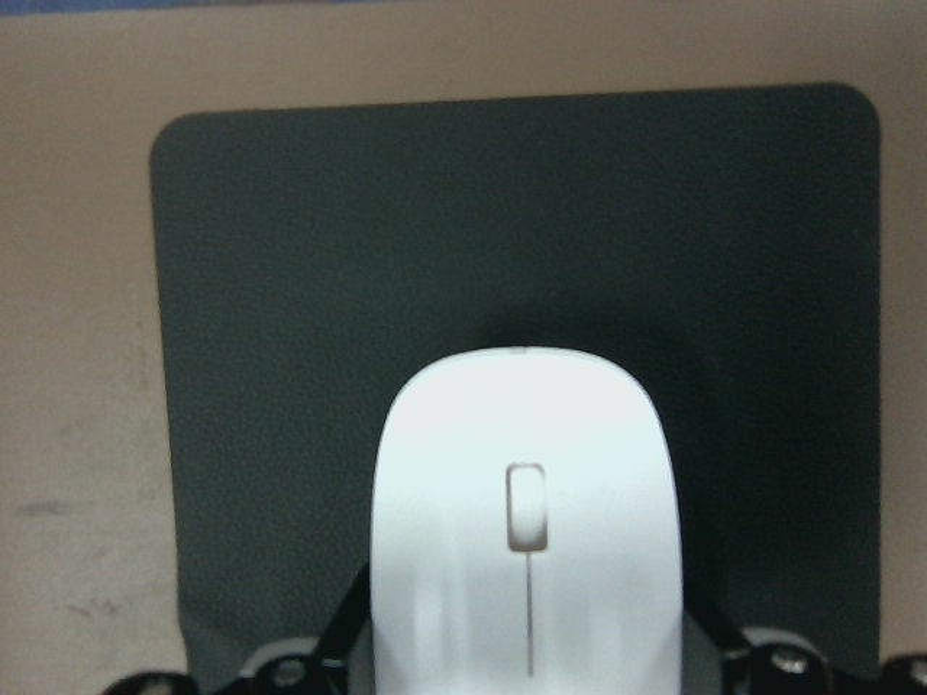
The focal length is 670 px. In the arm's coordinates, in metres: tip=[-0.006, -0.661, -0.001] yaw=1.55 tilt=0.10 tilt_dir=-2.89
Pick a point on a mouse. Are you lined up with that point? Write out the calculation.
Mouse: pixel (526, 563)
Going straight down, the gripper lands at: (517, 594)
Error right in the picture ≈ 0.001 m
Error up in the picture ≈ 0.018 m
Picture right, in the arm's axes = (cos(yaw), sin(yaw)) = (cos(1.55), sin(1.55)) = (0.021, 1.000)
Picture up, in the arm's axes = (-sin(yaw), cos(yaw)) = (-1.000, 0.021)
Move = error right · picture right + error up · picture up = 0.001 · (0.021, 1.000) + 0.018 · (-1.000, 0.021) = (-0.018, 0.001) m
Goal = tip + move = (-0.006, -0.661) + (-0.018, 0.001) = (-0.024, -0.660) m
Distance to move = √((-0.018)² + 0.001²) = 0.018 m
Lined up (within 0.02 m)? 0.018 < 0.02, so yes
